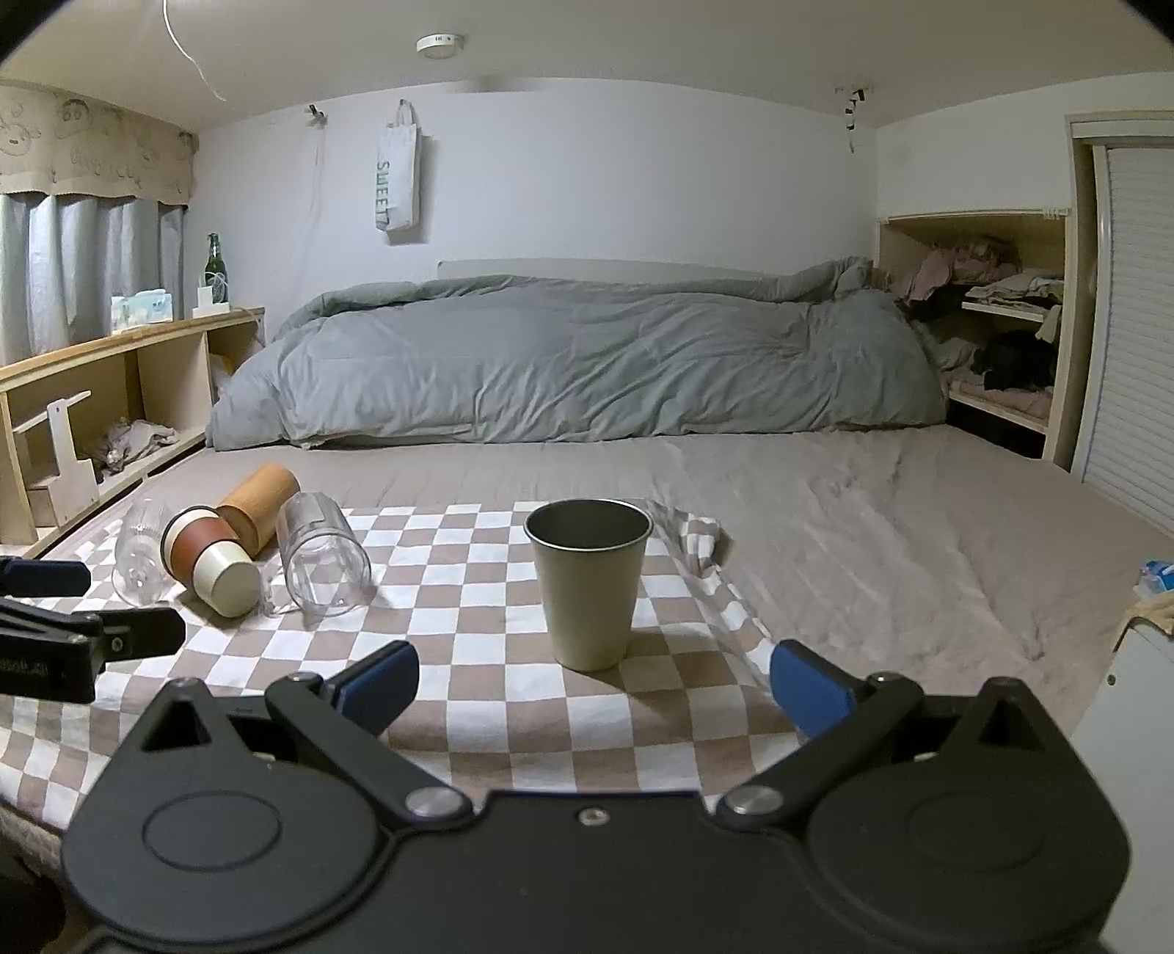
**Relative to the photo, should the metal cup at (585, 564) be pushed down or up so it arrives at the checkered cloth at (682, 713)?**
down

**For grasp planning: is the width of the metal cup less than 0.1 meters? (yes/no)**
yes

